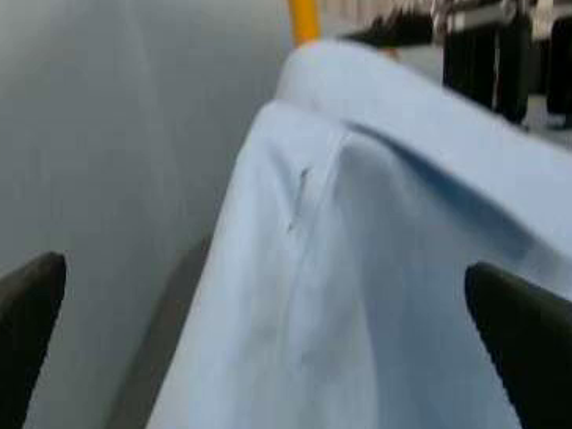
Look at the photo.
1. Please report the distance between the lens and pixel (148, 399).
about 700 millimeters
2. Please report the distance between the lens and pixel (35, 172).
about 558 millimeters
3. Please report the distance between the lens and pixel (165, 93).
about 745 millimeters
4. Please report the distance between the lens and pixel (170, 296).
about 811 millimeters
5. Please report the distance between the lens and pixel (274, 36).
about 705 millimeters
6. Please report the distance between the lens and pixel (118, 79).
about 702 millimeters
